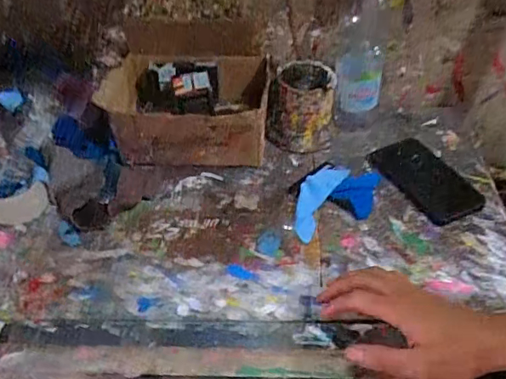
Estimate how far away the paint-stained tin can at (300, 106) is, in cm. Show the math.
Edges: (300, 60), (300, 153)
Actual size parallel to the image plane ≈ 13.2 cm
Size in pixels = 153 - 60 = 93 px
Focal length ≈ 490 px
Depth = focal length · actual size / size in pixels = 490 · 13.2 / 93 = 69.5 cm
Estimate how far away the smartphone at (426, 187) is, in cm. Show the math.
Edges: (388, 145), (465, 216)
Actual size parallel to the image plane ≈ 14.0 cm
Size in pixels = √((465 - 388)² + (216 - 145)²) = 105 px
Depth = focal length · actual size / size in pixels = 490 · 14.0 / 105 = 65.3 cm
